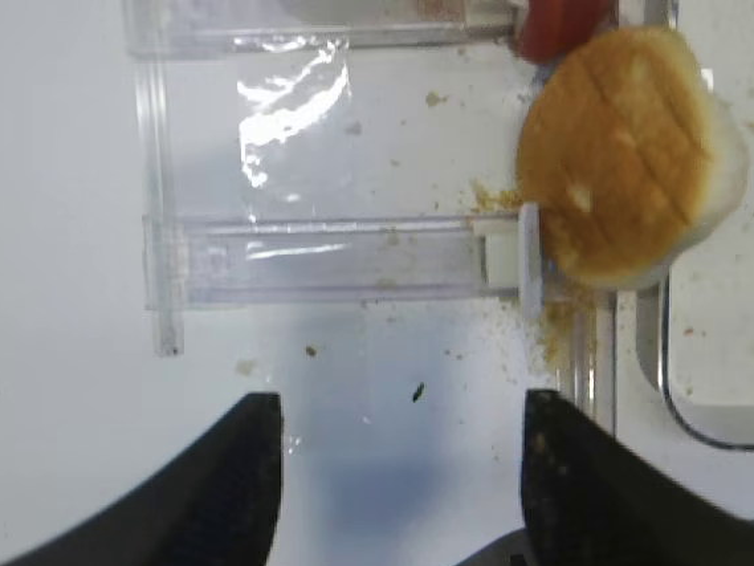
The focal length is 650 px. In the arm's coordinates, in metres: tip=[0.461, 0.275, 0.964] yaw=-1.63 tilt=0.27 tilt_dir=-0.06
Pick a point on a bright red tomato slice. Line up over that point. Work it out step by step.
Bright red tomato slice: at (559, 25)
Spot straight below the gripper: (396, 317)
Gap right in the image ≈ 0.052 m
Gap up in the image ≈ 0.102 m
Image right, in the arm's axes = (cos(yaw), sin(yaw)) = (cos(-1.63), sin(-1.63)) = (-0.059, -0.998)
Image up, in the arm's axes = (-sin(yaw), cos(yaw)) = (0.998, -0.059)
Move = gap right × image right + gap up × image up = 0.052 × (-0.059, -0.998) + 0.102 × (0.998, -0.059) = (0.099, -0.058) m
Goal = tip + move = (0.461, 0.275) + (0.099, -0.058) = (0.560, 0.217) m
Distance to move = √(0.099² + (-0.058)²) = 0.115 m
Lined up before the move (within 0.02 m)? 0.115 ≥ 0.02, so no
